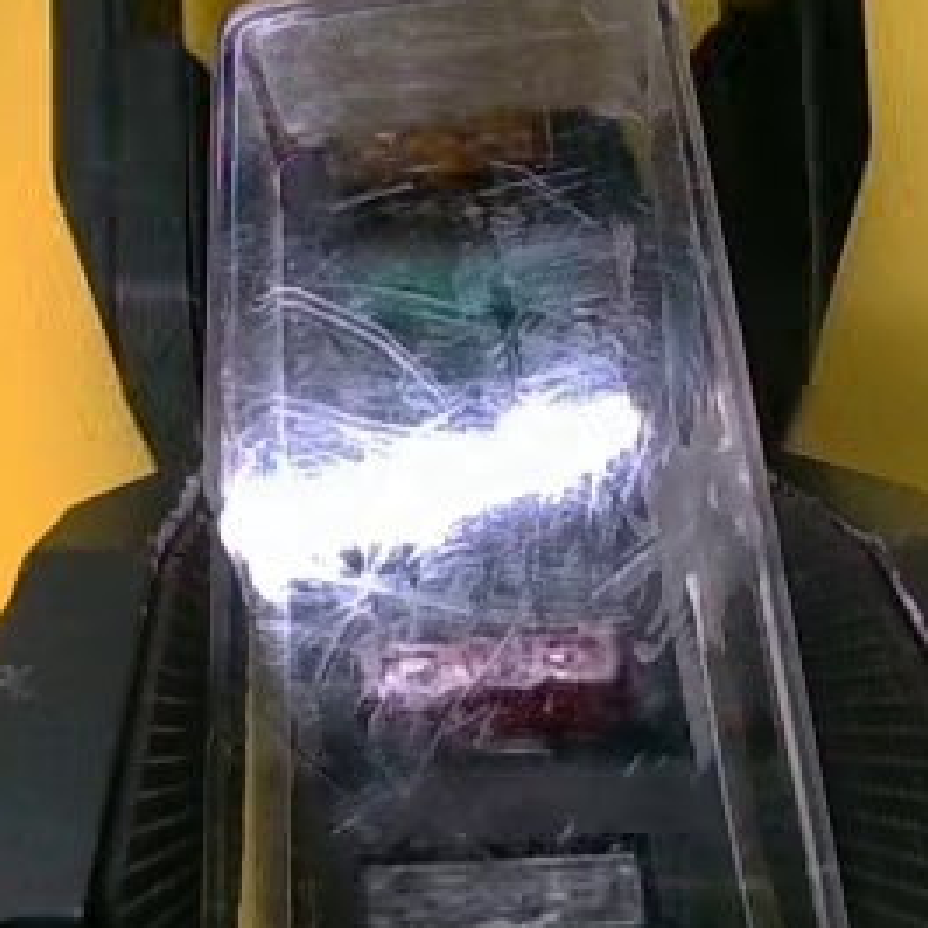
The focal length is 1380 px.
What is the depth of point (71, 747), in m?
0.066
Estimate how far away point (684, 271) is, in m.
0.100
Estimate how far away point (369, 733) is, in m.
0.085
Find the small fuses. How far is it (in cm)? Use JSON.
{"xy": [509, 894], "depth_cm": 8.0}
